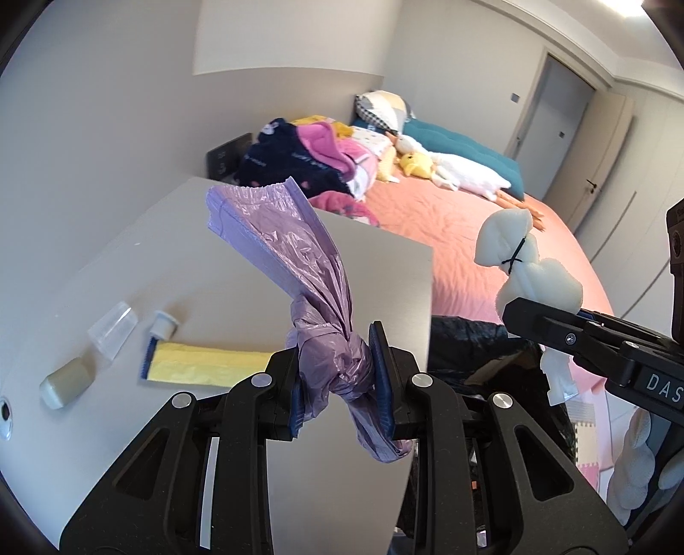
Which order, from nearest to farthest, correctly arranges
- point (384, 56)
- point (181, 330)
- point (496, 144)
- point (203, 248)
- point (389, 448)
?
1. point (389, 448)
2. point (181, 330)
3. point (203, 248)
4. point (384, 56)
5. point (496, 144)

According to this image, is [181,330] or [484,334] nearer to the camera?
[181,330]

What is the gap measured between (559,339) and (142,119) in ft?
1.718

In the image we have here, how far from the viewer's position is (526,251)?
4.47 inches

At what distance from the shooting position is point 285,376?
0.081 meters

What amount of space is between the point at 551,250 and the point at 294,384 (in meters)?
1.618

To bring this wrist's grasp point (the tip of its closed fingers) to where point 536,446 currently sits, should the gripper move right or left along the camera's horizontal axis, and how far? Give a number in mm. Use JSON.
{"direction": "right", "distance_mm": 52}

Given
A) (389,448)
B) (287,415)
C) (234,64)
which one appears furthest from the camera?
(234,64)

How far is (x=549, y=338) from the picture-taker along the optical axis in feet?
0.296

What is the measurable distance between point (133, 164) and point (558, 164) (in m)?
4.856

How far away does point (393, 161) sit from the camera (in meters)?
1.409

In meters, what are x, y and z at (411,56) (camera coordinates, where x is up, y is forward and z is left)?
(2.177, 1.940, -0.690)

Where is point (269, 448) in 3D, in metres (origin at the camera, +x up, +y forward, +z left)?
(-0.153, 0.184, 0.064)

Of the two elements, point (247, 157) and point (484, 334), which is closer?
point (484, 334)

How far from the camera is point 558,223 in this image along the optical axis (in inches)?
59.91

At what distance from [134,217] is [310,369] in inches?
17.47

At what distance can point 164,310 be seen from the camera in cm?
25.1

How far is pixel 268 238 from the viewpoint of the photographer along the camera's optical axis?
0.100m

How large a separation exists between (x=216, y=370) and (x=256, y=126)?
63.9 cm

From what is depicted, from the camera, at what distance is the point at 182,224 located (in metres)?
0.354

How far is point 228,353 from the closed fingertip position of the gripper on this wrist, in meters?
0.143

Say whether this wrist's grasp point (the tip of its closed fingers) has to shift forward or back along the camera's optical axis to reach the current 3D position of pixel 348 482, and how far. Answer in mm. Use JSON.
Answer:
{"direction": "forward", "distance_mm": 44}

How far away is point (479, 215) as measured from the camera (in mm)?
1218

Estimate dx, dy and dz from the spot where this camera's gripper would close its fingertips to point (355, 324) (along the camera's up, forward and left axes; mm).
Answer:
(-25, 165, -13)

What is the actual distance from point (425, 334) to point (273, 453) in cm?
21.7

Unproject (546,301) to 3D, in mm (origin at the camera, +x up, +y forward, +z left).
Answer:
(-14, 100, -99)

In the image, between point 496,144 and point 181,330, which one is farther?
point 496,144
